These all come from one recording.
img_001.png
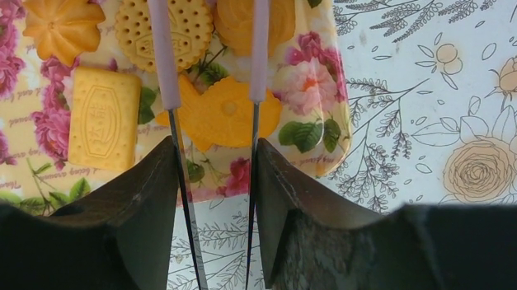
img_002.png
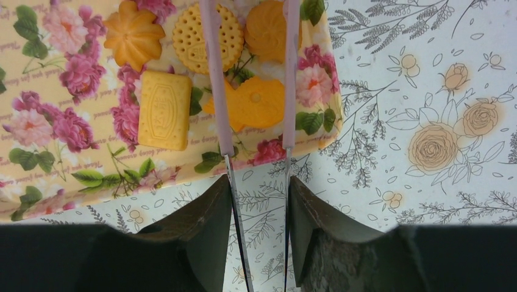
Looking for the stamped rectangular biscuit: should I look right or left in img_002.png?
left
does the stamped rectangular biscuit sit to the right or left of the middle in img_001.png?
left
